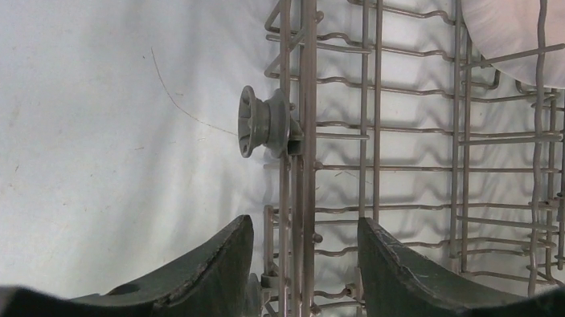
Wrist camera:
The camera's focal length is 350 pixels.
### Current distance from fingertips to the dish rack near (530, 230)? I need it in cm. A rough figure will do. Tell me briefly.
Distance from the fingertips to the dish rack: 27 cm.

